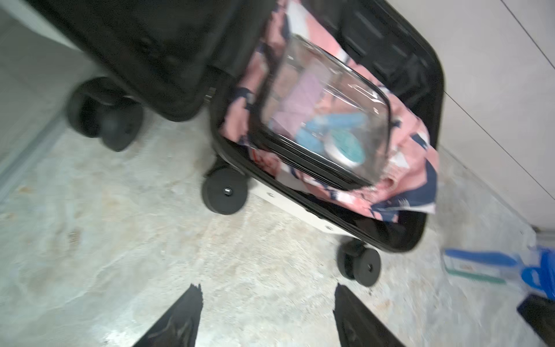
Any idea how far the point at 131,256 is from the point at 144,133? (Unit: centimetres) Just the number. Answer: 15.1
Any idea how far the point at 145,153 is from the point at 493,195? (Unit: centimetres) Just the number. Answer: 86.1
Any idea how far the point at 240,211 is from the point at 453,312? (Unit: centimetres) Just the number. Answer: 51.7
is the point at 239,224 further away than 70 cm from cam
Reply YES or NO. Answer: NO.
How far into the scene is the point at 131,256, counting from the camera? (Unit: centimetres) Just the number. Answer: 23.9
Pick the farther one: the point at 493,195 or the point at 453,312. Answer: point at 493,195
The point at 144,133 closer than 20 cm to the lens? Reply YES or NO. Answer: NO.
